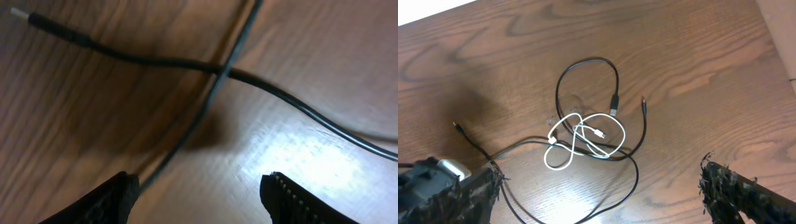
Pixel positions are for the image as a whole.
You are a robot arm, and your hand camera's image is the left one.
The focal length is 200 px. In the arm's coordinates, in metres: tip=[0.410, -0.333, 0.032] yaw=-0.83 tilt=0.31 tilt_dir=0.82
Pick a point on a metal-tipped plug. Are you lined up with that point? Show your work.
Metal-tipped plug: at (22, 15)
Where the gripper would land: (200, 155)
Gap right in the picture ≈ -0.104 m
Gap up in the picture ≈ 0.085 m
Picture right, in the arm's axes = (cos(yaw), sin(yaw)) = (cos(-0.83), sin(-0.83)) = (0.675, -0.738)
Picture up, in the arm's axes = (-sin(yaw), cos(yaw)) = (0.738, 0.675)
Move = gap right · picture right + gap up · picture up = -0.104 · (0.675, -0.738) + 0.085 · (0.738, 0.675) = (-0.007, 0.134) m
Target = tip + move = (0.410, -0.333) + (-0.007, 0.134) = (0.403, -0.199) m
Distance to move = √((-0.007)² + 0.134²) = 0.134 m
Lined up (within 0.02 m)? 0.134 ≥ 0.02, so no
